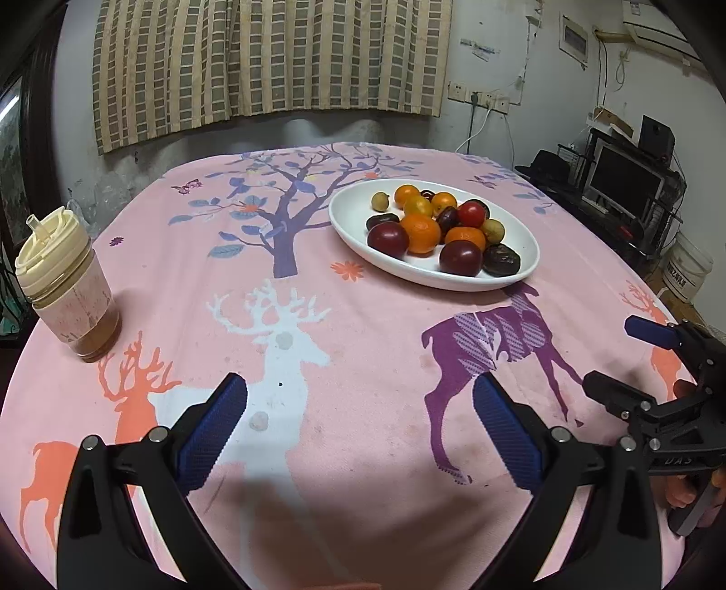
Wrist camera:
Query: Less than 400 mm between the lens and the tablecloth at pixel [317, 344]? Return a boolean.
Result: true
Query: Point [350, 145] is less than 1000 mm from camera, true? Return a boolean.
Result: true
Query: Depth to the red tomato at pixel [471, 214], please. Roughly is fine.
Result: The depth at the red tomato at pixel [471, 214] is 272 mm.
